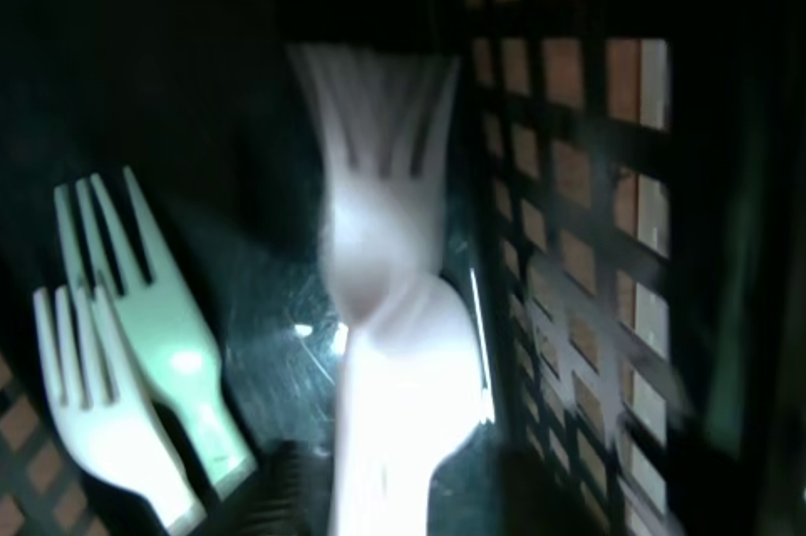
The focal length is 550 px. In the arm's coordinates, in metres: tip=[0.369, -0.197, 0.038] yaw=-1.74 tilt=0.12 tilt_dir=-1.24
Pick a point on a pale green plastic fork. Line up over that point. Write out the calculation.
Pale green plastic fork: at (166, 332)
Spot straight below the gripper: (378, 401)
Error right in the image ≈ -0.046 m
Error up in the image ≈ 0.009 m
Image right, in the arm's axes = (cos(yaw), sin(yaw)) = (cos(-1.74), sin(-1.74)) = (-0.168, -0.986)
Image up, in the arm's axes = (-sin(yaw), cos(yaw)) = (0.986, -0.168)
Move = error right × image right + error up × image up = -0.046 × (-0.168, -0.986) + 0.009 × (0.986, -0.168) = (0.017, 0.044) m
Target = tip + move = (0.369, -0.197) + (0.017, 0.044) = (0.386, -0.153) m
Length of the move = √(0.017² + 0.044²) = 0.047 m
Already lined up (within 0.02 m)? 0.047 ≥ 0.02, so no
